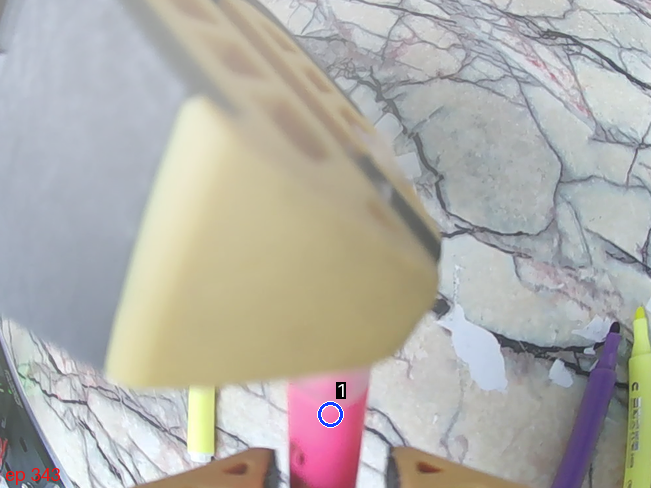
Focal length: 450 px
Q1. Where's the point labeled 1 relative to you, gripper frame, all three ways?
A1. 0.3 centimeters left, 1.5 centimeters up and 0.5 centimeters back from the fingertips.

